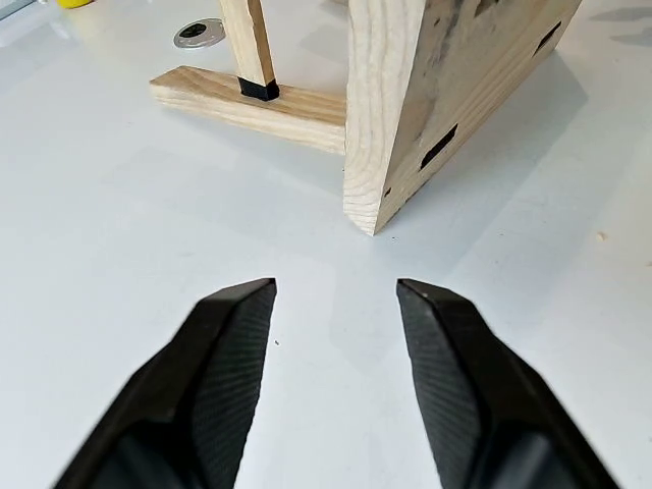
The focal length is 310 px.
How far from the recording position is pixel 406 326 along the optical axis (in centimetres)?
9.4

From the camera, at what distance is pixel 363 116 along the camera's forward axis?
0.125 m

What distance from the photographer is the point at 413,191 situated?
187 mm

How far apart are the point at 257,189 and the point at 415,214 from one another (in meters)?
0.108

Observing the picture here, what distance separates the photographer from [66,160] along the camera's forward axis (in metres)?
0.257

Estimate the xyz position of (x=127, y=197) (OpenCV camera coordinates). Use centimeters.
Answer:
(-15.0, -5.1, 22.6)

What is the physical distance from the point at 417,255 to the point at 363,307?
0.044 metres

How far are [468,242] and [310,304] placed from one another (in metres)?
0.095

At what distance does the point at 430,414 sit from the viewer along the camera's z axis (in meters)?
0.073

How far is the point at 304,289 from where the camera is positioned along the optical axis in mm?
171

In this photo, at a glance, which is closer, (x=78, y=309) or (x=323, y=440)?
(x=323, y=440)

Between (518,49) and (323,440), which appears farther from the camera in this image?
(518,49)

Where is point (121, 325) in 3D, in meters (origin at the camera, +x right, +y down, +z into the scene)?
(-0.118, 0.033, 0.173)

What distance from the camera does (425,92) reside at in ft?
0.388

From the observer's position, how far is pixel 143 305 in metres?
0.178

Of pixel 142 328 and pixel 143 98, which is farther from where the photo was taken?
pixel 143 98

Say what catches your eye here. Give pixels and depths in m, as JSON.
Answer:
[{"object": "crossbar", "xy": [250, 36], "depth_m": 0.191}]

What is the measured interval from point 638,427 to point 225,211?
0.777ft
